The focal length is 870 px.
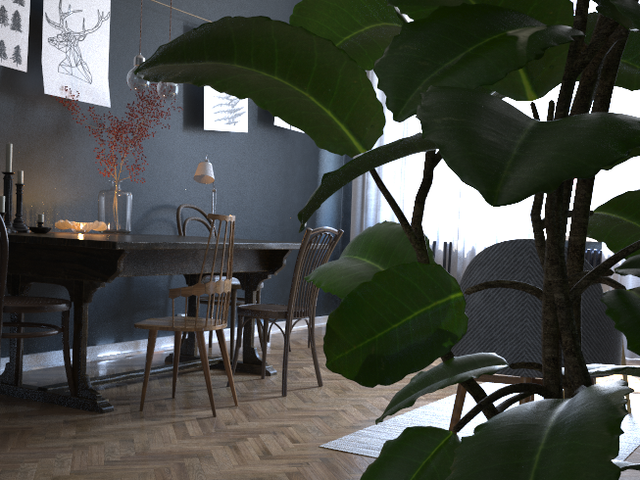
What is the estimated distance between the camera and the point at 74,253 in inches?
147

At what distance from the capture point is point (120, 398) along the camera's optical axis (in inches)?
156

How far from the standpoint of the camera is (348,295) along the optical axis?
29.3 inches

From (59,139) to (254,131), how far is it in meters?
1.77

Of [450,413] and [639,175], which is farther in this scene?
[639,175]

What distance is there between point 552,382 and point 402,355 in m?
0.13

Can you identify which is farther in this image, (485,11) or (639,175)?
(639,175)

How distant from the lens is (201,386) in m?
4.31

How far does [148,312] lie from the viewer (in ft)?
17.7

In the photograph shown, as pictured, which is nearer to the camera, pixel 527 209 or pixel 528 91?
pixel 528 91

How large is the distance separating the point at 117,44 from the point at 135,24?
208mm

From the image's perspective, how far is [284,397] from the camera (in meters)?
4.12

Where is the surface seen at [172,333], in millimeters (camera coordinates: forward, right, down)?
(5578, -940, 597)

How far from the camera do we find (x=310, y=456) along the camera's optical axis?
3.07 metres

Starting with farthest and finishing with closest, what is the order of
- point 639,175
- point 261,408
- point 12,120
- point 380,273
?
point 639,175 → point 12,120 → point 261,408 → point 380,273

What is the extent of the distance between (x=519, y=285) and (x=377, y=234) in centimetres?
27

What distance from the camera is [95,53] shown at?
481 centimetres

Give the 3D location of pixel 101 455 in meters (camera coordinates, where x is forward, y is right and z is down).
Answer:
(3.01, -0.75, 0.74)

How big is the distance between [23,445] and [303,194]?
3.98 metres

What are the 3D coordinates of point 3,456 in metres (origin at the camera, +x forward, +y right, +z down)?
(2.94, -1.06, 0.73)

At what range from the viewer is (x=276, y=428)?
348 centimetres

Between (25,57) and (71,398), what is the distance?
5.80ft

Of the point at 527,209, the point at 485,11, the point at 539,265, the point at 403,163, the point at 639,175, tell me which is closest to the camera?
the point at 485,11
